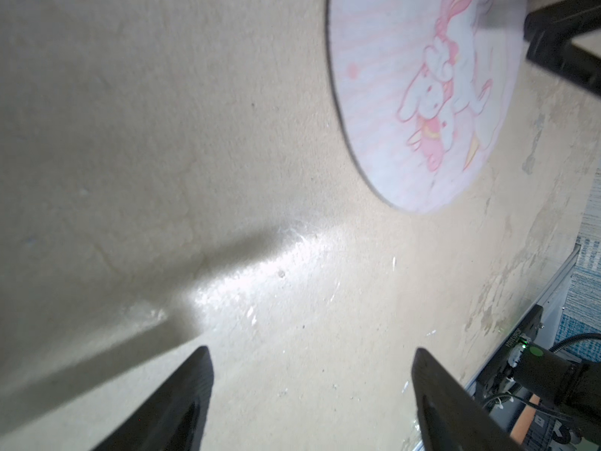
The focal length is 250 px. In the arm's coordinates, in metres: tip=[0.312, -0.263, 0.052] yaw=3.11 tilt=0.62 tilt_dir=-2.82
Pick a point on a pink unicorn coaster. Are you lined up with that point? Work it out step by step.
Pink unicorn coaster: at (425, 58)
Going straight down, the gripper lands at: (282, 312)
Error right in the picture ≈ 0.084 m
Error up in the picture ≈ 0.116 m
Picture right, in the arm's axes = (cos(yaw), sin(yaw)) = (cos(3.11), sin(3.11)) = (-1.000, 0.032)
Picture up, in the arm's axes = (-sin(yaw), cos(yaw)) = (-0.032, -1.000)
Move = error right · picture right + error up · picture up = 0.084 · (-1.000, 0.032) + 0.116 · (-0.032, -1.000) = (-0.088, -0.113) m
New position = tip + move = (0.312, -0.263) + (-0.088, -0.113) = (0.224, -0.376) m
Length of the move = √((-0.088)² + (-0.113)²) = 0.143 m
Lined up (within 0.02 m)? 0.143 ≥ 0.02, so no
